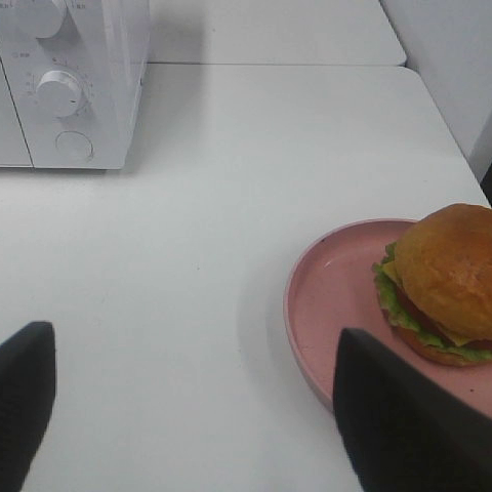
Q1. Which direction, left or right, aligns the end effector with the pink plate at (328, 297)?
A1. right

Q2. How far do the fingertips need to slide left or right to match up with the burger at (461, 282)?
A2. 16.9 cm right

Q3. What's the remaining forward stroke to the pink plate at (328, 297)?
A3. roughly 26.0 cm

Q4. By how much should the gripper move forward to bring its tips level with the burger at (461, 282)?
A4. roughly 18.8 cm

